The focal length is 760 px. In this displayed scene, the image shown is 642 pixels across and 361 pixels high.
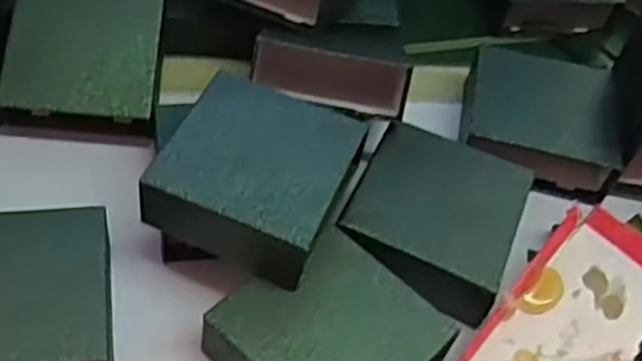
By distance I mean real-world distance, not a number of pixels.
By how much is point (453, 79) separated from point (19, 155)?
300 mm

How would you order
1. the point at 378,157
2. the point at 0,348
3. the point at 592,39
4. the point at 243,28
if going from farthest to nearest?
the point at 592,39 → the point at 243,28 → the point at 378,157 → the point at 0,348

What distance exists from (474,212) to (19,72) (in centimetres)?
27.7

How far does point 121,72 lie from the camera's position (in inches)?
17.81

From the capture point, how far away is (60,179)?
0.454 m

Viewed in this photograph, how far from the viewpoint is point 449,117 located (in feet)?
1.728

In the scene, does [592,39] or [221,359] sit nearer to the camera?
[221,359]

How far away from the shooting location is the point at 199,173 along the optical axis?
37.5cm

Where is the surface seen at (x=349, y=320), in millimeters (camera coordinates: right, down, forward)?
(14, 69, 379)

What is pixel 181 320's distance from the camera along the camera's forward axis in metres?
0.401

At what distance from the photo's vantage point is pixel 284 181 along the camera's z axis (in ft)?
1.247

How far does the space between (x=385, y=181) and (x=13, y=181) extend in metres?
0.222

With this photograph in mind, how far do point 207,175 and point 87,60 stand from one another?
5.25 inches

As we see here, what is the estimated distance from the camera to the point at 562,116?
19.50 inches

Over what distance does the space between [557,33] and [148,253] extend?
372mm

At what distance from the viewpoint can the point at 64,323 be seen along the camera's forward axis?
1.247 feet

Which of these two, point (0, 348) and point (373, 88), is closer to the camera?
point (0, 348)

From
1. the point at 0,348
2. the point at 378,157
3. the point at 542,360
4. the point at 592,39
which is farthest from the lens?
the point at 592,39

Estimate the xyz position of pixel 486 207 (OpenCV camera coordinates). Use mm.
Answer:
(91, 15, 433)

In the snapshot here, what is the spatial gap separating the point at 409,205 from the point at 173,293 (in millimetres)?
139

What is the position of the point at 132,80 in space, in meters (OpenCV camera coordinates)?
(-0.114, -0.060, 0.452)

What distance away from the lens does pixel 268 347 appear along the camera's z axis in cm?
36.4

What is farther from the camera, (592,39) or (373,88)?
(592,39)
